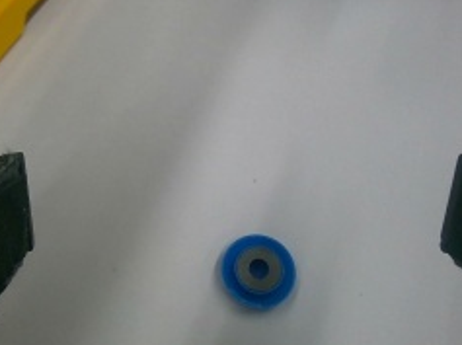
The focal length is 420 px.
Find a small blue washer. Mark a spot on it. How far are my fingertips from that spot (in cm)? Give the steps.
Where the fingertips would meet: pixel (234, 168), depth ≈ 11.4 cm
Small blue washer: pixel (258, 262), depth ≈ 17.1 cm
Ahead = object depth - fingertip depth = 17.1 - 11.4 = 5.7 cm
Right of the fingertips ≈ 1.4 cm
Down from the fingertips ≈ 4.2 cm
Total distance = √(ahead² + right² + down²) = √(5.7² + 1.4² + 4.2²) = 7.2 cm
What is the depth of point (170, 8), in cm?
26.8
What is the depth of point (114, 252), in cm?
18.0
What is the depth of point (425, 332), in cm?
16.1
